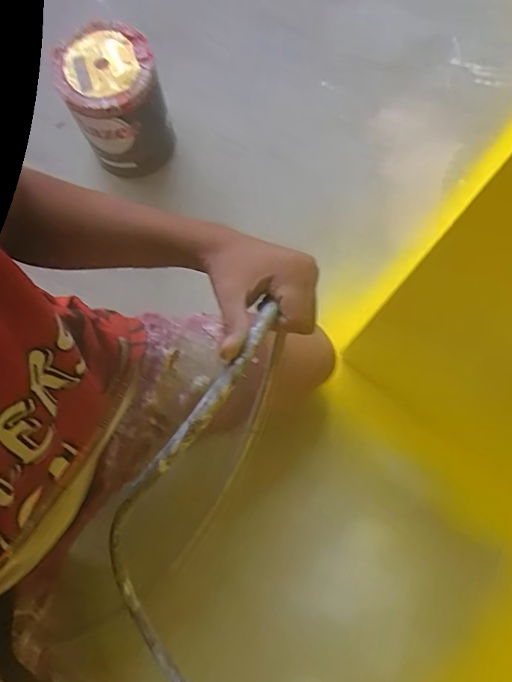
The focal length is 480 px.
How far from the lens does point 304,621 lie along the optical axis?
0.79 metres

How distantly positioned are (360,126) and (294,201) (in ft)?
0.68

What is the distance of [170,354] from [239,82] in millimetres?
758

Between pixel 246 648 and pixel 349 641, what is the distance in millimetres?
164

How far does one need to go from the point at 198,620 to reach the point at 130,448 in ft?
1.36

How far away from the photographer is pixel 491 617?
28.51 inches

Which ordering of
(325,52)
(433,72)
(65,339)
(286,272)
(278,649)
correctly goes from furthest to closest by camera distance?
(325,52), (433,72), (278,649), (65,339), (286,272)

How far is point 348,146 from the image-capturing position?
0.99 meters

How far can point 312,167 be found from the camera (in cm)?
103.7

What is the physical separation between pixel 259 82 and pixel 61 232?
2.569ft

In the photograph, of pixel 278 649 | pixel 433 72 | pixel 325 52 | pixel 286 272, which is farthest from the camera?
pixel 325 52

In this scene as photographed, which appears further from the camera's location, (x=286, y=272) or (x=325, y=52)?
(x=325, y=52)

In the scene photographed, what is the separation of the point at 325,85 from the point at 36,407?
0.91 metres

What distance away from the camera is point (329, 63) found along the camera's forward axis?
115.3 cm

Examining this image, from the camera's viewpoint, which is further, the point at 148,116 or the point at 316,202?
the point at 316,202

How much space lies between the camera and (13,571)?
0.48m

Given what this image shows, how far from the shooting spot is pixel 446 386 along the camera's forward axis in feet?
2.56

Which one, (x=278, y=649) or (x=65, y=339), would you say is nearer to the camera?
(x=65, y=339)

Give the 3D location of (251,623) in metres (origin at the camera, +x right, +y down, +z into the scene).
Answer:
(-0.008, 0.465, 0.797)

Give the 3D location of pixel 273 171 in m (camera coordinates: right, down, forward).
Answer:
(0.040, -0.382, 1.093)

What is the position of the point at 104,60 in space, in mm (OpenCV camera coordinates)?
(-243, -452, 779)

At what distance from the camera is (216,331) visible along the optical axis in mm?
664

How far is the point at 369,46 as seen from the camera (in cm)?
111.4
